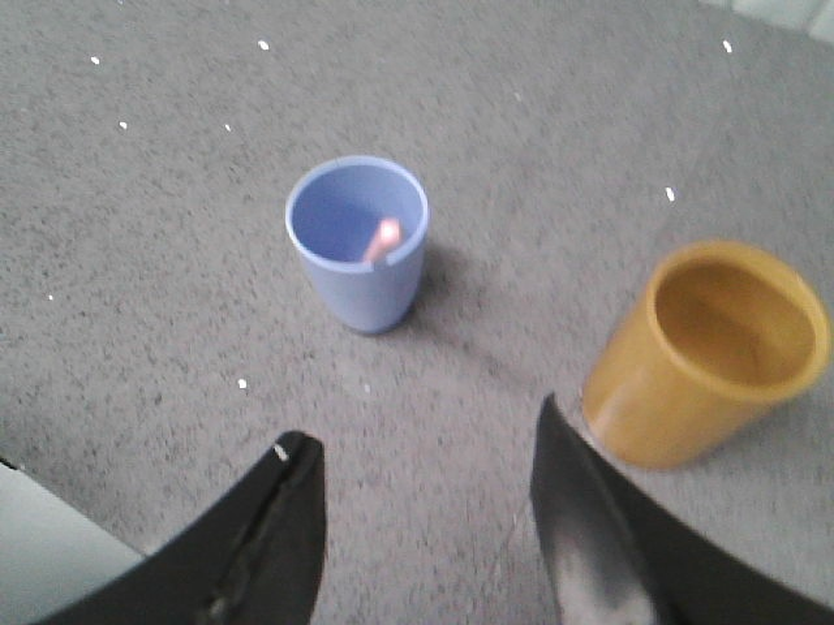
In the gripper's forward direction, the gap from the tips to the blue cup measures two hundred eighty-one millimetres.
